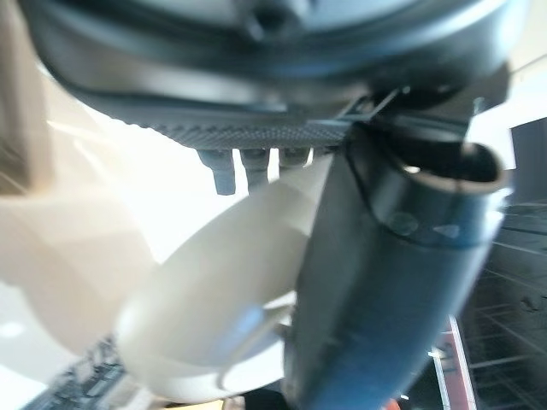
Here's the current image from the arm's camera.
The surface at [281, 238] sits 3.6 in from the camera.
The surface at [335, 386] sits 3.2 in from the camera.
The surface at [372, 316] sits 2.4 in from the camera.
